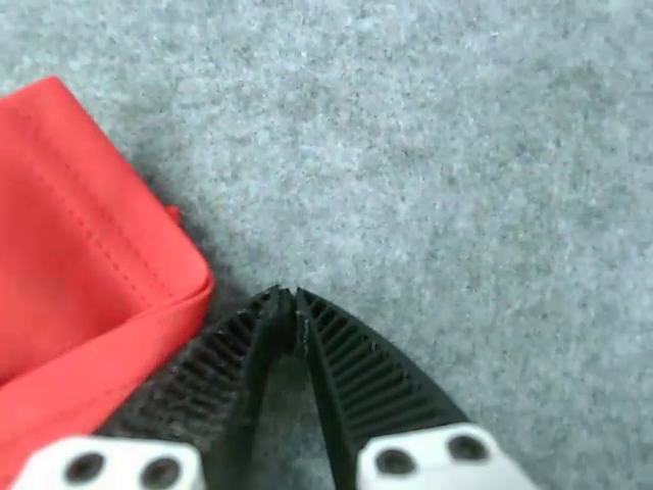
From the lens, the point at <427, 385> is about 92 mm away.
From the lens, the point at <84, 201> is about 125 mm away.
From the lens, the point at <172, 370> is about 95 mm away.
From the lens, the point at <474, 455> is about 78 mm away.
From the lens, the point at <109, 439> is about 77 mm away.
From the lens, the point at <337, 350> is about 103 mm away.
